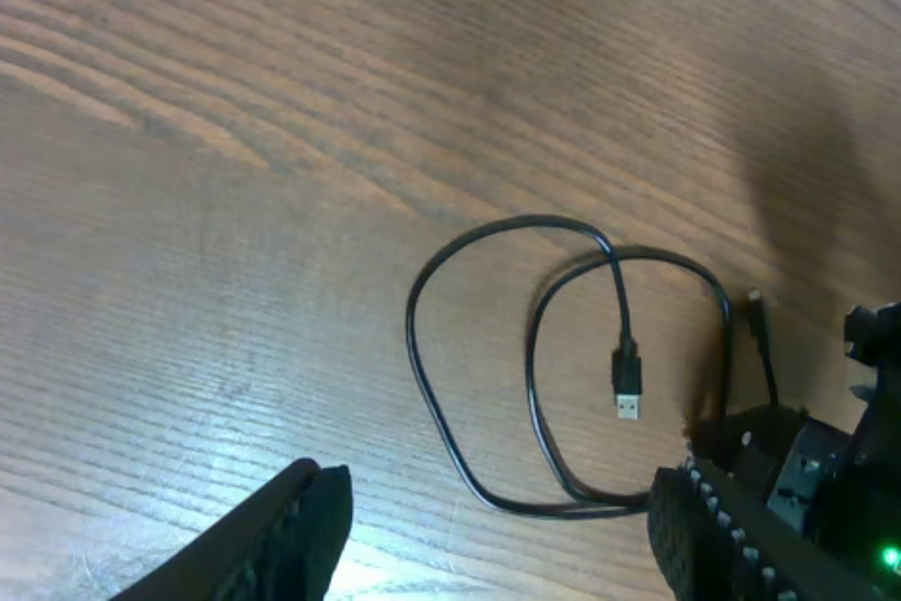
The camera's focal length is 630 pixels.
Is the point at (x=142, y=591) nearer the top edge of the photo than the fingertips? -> No.
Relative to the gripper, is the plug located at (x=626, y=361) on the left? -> No.
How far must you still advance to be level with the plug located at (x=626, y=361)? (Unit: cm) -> 21.8
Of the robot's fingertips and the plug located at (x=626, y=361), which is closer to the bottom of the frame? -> The robot's fingertips.
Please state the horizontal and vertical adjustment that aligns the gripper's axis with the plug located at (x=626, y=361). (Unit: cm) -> right: 6.7 and down: 12.3
